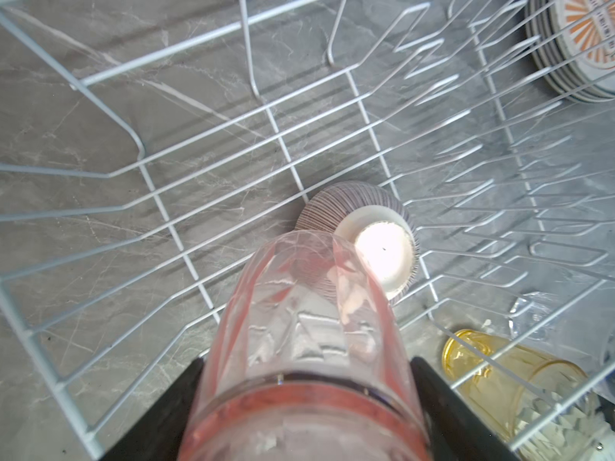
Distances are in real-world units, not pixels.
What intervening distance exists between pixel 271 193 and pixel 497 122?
0.882 ft

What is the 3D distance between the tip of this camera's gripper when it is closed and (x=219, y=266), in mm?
166

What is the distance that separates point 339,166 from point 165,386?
0.249m

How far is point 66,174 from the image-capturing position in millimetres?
205

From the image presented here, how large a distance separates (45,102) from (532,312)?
52.9 centimetres

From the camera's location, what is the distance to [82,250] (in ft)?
0.713

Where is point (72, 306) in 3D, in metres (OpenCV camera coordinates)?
(-0.196, 0.059, 0.218)

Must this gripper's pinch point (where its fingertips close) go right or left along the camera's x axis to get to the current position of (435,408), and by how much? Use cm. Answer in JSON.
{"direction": "right", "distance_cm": 3.8}

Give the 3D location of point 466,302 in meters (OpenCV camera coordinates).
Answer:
(0.180, 0.077, 0.295)

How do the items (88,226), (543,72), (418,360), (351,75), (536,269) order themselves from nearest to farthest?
1. (418,360)
2. (88,226)
3. (351,75)
4. (543,72)
5. (536,269)

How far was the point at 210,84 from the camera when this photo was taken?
0.232 metres

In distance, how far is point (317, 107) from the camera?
252 millimetres

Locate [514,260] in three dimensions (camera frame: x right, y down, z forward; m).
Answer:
(0.245, 0.033, 0.306)

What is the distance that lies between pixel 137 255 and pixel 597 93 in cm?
49.2

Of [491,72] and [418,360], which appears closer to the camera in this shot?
[418,360]

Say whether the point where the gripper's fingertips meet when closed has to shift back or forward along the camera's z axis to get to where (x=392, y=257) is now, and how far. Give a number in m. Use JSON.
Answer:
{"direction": "forward", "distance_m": 0.090}

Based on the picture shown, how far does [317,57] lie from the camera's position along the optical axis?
25.0 cm

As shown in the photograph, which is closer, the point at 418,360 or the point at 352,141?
the point at 418,360

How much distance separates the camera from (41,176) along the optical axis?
0.688ft

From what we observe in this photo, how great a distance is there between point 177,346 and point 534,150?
0.436m

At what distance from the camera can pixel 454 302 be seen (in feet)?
0.957

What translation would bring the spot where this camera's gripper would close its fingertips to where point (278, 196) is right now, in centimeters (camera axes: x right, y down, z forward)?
(-2.8, -8.0, 15.3)

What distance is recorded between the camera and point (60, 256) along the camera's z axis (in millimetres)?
215

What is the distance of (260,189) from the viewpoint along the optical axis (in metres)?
0.244

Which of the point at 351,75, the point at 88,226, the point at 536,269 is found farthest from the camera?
the point at 536,269

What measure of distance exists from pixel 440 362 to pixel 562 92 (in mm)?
317

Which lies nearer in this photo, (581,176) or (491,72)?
(491,72)
